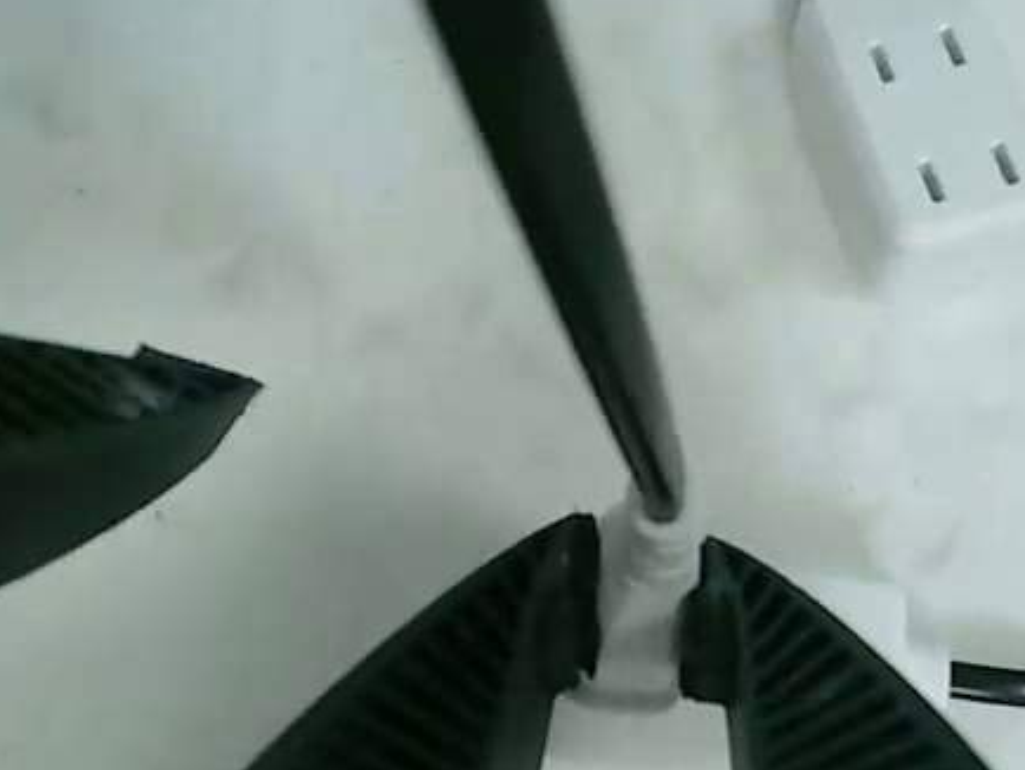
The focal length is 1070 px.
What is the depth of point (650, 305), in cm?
16.3
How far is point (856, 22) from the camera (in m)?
0.169
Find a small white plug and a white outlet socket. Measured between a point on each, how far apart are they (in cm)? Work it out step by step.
Small white plug: pixel (641, 634), depth: about 12.4 cm
White outlet socket: pixel (915, 105), depth: about 16.5 cm
Gap across the image: about 8.4 cm
Depth gap = 16.5 - 12.4 = 4.1 cm
Total distance = sqrt(gap across the image^2 + depth gap^2) = sqrt(8.4^2 + 4.1^2) = 9.3 cm
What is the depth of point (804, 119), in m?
0.171
